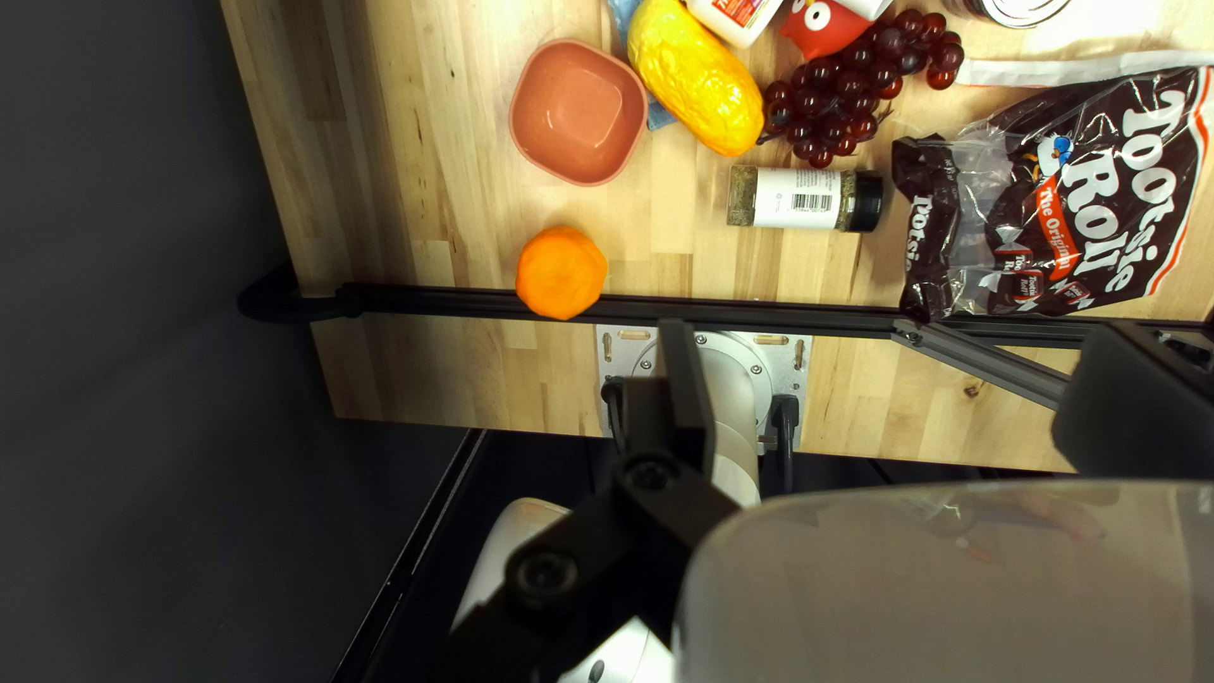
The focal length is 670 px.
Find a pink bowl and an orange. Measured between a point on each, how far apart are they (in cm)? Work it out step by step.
Pink bowl: pixel (579, 107), depth ~ 49.7 cm
Orange: pixel (563, 262), depth ~ 51.7 cm
Gap across the image ~ 11.3 cm
Depth gap = 51.7 - 49.7 = 2.0 cm
Straight-line distance = sqrt(gap across the image**2 + depth gap**2) = sqrt(11.3**2 + 2.0**2) = 11.5 cm
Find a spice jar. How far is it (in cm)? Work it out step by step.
Pixel: (781, 198)
Edges: (729, 195), (882, 202)
Apparent span = sqrt((882 - 729)**2 + (202 - 195)**2) = 153 px
Physical span ~ 10.6 cm
Depth = focal length * physical span / apparent span = 670 * 10.6 / 153 = 46.4 cm
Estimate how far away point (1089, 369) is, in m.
0.14
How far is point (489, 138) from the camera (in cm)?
53.4
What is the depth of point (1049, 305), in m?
0.48
